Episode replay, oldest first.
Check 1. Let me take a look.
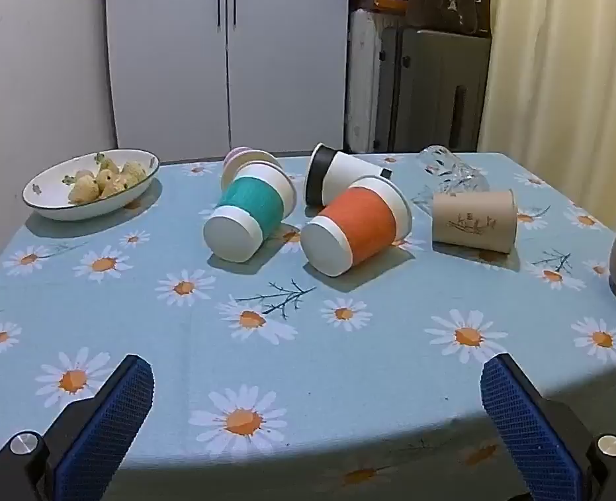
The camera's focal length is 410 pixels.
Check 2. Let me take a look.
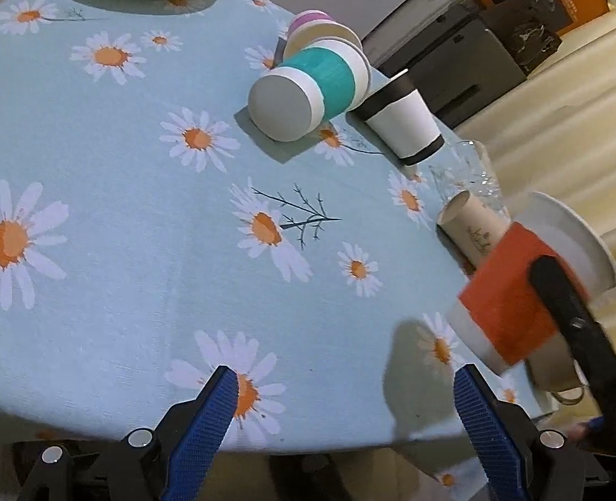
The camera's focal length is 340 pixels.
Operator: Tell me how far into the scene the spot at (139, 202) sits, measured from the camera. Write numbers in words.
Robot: Seventeen centimetres.
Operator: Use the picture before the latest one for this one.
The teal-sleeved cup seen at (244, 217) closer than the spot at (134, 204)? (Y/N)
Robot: Y.
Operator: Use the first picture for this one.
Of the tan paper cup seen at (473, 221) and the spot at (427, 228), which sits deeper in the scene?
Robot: The spot at (427, 228).
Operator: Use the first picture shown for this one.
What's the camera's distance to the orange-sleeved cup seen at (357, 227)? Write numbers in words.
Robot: Thirty-six centimetres.
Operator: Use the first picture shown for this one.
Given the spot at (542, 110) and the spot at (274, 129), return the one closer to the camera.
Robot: The spot at (542, 110).
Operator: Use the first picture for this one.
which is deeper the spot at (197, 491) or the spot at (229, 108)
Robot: The spot at (229, 108).
